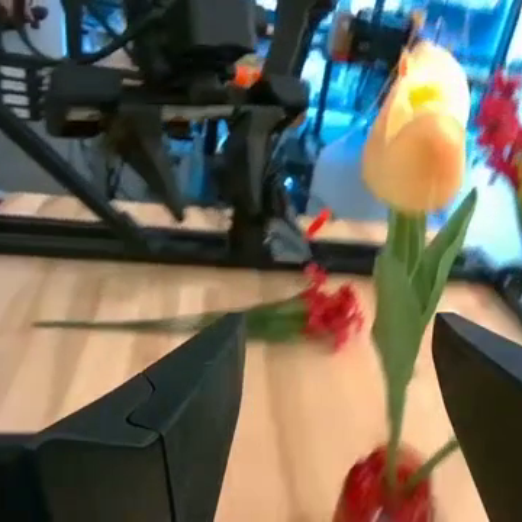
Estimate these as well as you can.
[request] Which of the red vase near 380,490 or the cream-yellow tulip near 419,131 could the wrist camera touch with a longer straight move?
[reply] the red vase
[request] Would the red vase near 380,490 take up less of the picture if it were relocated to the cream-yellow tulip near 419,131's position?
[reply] no
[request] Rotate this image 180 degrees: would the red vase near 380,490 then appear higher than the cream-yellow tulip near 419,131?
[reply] yes
